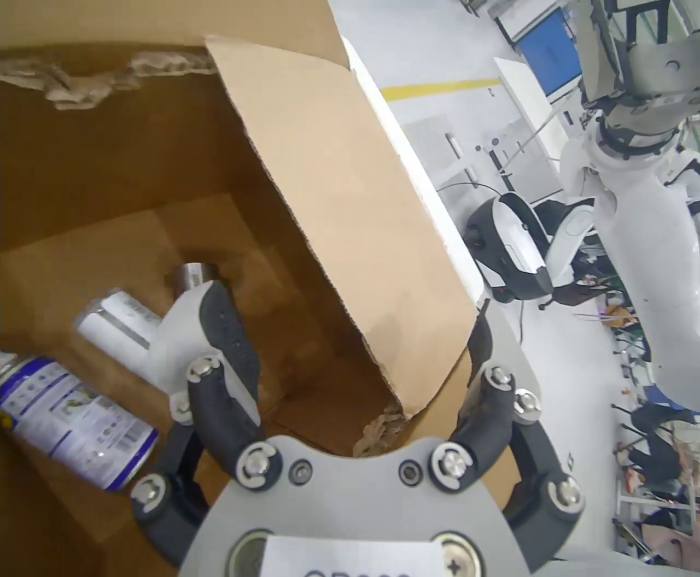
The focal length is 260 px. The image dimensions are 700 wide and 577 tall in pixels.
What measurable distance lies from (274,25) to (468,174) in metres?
2.257

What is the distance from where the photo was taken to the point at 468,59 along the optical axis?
3028 millimetres

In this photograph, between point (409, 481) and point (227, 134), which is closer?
point (409, 481)

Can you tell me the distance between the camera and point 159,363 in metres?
0.081

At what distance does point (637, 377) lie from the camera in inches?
149.32

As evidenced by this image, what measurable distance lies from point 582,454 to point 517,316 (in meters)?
1.614

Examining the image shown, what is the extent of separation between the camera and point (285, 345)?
27.1 centimetres

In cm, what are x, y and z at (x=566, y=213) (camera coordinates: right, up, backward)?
(119.5, 42.9, -143.5)

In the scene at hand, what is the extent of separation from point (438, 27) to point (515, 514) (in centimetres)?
414.6

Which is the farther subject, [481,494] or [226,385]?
[226,385]

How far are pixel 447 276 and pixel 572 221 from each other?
1.686 metres

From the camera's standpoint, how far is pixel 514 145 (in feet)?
8.098

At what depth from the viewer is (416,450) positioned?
6.2cm

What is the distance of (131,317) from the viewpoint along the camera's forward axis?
176 mm

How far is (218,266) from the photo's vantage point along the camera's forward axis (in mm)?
249

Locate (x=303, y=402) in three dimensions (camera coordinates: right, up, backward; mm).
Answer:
(-47, -102, -233)

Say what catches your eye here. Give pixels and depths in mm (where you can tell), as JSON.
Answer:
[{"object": "shiny metal cylinder", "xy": [190, 275], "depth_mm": 210}, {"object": "silver band", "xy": [118, 323]}]

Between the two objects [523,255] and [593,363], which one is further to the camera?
[593,363]
